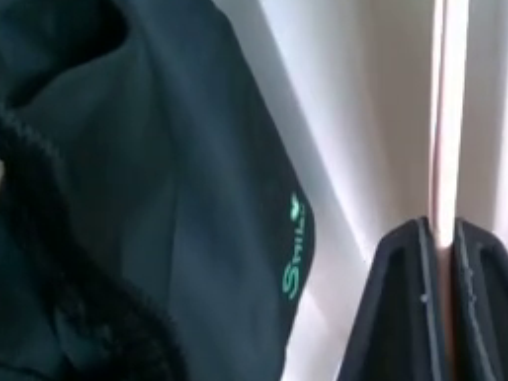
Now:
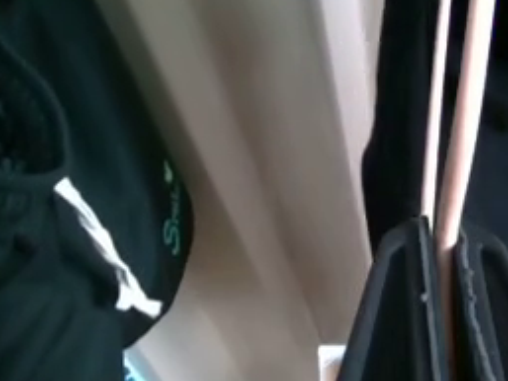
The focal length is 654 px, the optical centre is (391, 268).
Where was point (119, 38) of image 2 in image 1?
[255, 65]
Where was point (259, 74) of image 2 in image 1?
[412, 73]
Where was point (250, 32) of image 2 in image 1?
[409, 29]
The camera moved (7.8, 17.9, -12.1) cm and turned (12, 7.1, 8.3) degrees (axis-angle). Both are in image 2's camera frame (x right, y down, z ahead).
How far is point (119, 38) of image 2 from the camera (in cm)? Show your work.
Same point in image 1: (255, 65)
Lens distortion: small
Corrected for the turn = (255, 65) rotated by (-12, -7.1, -8.3) degrees = (157, 230)
Parallax in y = 230 - 38 = 192 px
Pixels from centre = 230 - 268 = -38 px
Depth = (focal length * move down - pixels from centre * move ahead) / parallax = (654 * 17.9 - (-38) * (-12.1)) / 192 = (11706.6 - 459.8) / 192 = 11246.8 / 192 = 58.6 cm
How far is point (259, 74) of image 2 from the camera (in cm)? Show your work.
Same point in image 1: (412, 73)
Lens distortion: small
Corrected for the turn = (412, 73) rotated by (-12, -7.1, -8.3) degrees = (314, 219)
Parallax in y = 219 - 74 = 145 px
Pixels from centre = 219 - 268 = -49 px
Depth = (focal length * move down - pixels from centre * move ahead) / parallax = (654 * 17.9 - (-49) * (-12.1)) / 145 = (11706.6 - 592.9) / 145 = 11113.7 / 145 = 76.6 cm
